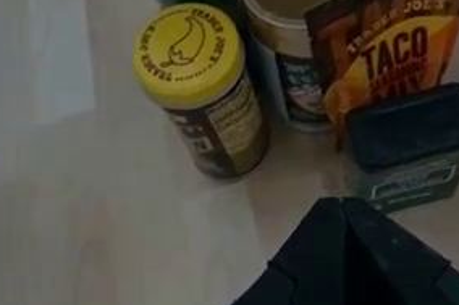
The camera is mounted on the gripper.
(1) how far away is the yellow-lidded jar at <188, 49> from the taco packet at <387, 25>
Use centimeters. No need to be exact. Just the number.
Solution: 9
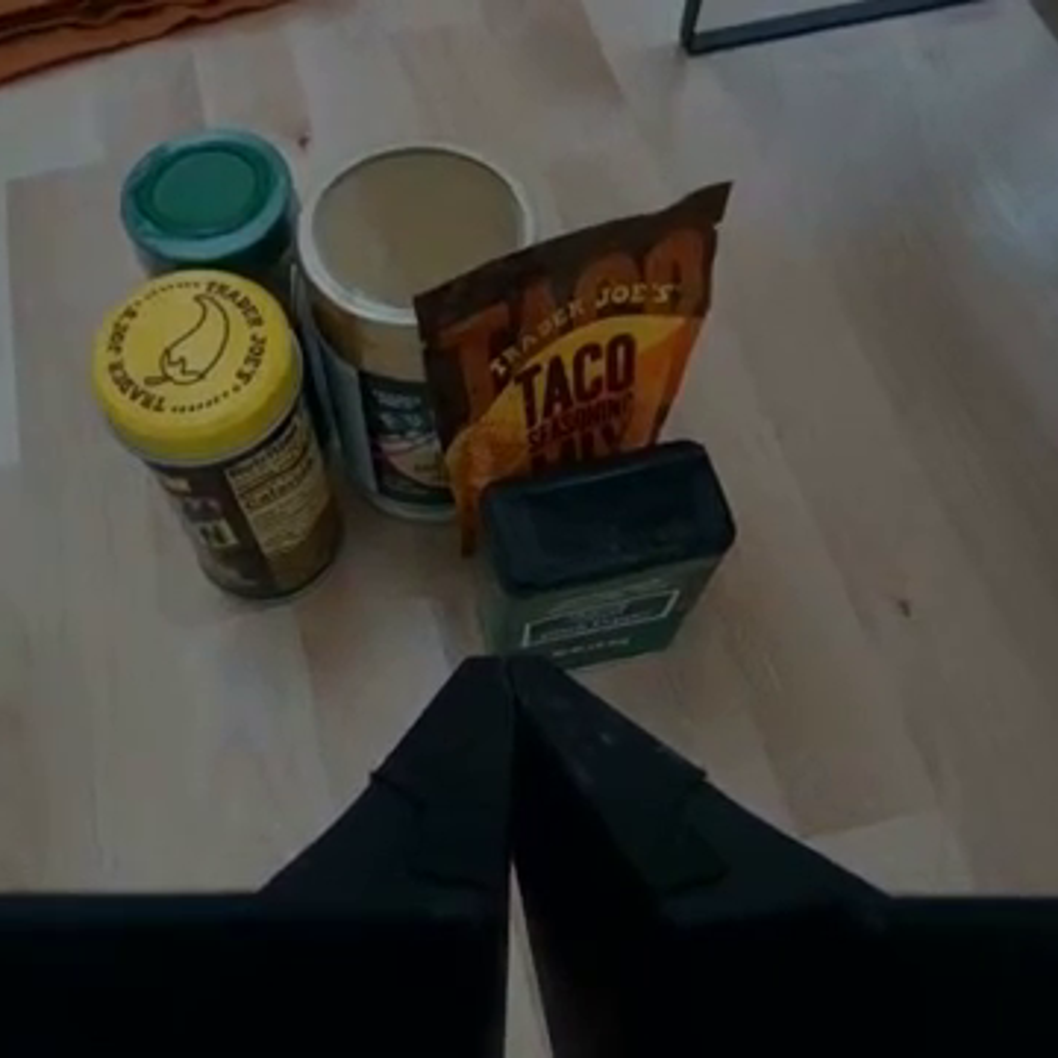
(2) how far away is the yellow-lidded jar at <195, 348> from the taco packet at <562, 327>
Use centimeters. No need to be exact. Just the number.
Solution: 9
